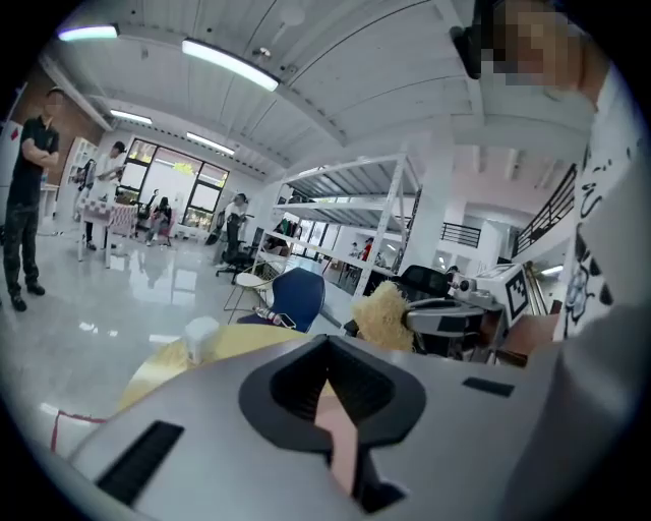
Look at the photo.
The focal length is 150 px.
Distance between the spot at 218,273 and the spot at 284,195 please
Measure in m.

Looks like 3.975m.

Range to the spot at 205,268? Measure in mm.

It's roughly 2566mm from the lens.

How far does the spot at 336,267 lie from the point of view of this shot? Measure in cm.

About 673.8cm.

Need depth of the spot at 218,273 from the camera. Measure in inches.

Somewhere near 96.3in.

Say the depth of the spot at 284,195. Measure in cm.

Depth: 540.2cm.

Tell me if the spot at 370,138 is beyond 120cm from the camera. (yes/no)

yes

